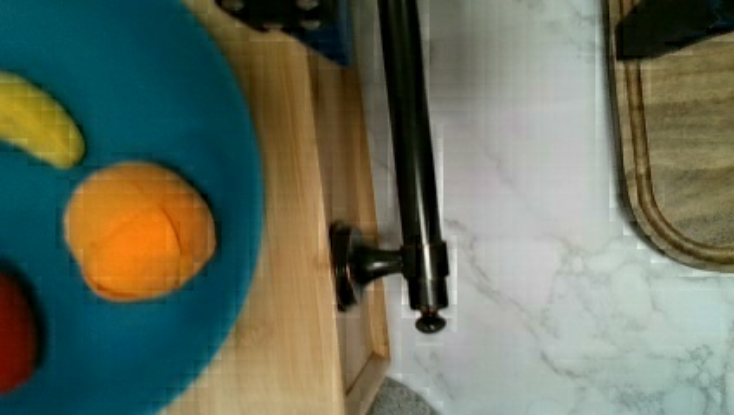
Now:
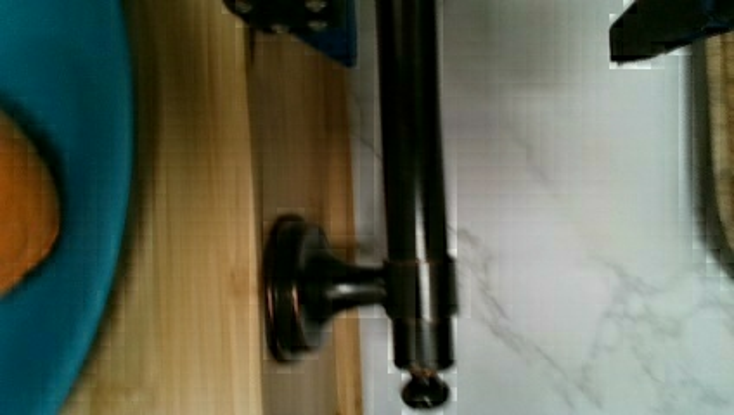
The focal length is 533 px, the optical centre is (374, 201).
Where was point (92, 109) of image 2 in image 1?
[234, 171]
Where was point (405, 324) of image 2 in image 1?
[416, 281]
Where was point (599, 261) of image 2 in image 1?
[551, 237]
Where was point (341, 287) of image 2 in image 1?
[375, 264]
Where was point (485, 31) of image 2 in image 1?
[462, 78]
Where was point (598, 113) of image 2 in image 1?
[544, 132]
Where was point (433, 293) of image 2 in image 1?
[432, 263]
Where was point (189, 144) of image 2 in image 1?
[285, 185]
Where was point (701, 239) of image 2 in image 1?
[620, 217]
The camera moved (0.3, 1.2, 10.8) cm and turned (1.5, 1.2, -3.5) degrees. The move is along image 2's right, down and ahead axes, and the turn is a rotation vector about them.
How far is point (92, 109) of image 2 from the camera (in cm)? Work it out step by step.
Same point in image 1: (234, 171)
Lens distortion: small
With the camera's turn undone = (234, 171) rotated by (-1.5, -1.2, 3.5) degrees = (224, 176)
Parallax in x = 224 − 92 = 132 px
Pixels from centre = 224 − 374 = -150 px
Depth = (focal length × move right − pixels from centre × move ahead) ÷ parallax = (533 × 0.3 − (-150) × 10.8) ÷ 132 = (159.9 − (-1620)) ÷ 132 = 1779.9 ÷ 132 = 13.5 cm
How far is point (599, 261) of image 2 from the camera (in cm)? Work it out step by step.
Same point in image 1: (551, 237)
Lens distortion: small
With the camera's turn undone = (551, 237) rotated by (-1.5, -1.2, 3.5) degrees = (536, 261)
Parallax in x = 536 − 599 = -63 px
Pixels from centre = 536 − 374 = 162 px
Depth = (focal length × move right − pixels from centre × move ahead) ÷ parallax = (533 × 0.3 − 162 × 10.8) ÷ (-63) = (159.9 − 1749.6) ÷ (-63) = -1589.7 ÷ (-63) = 25.2 cm
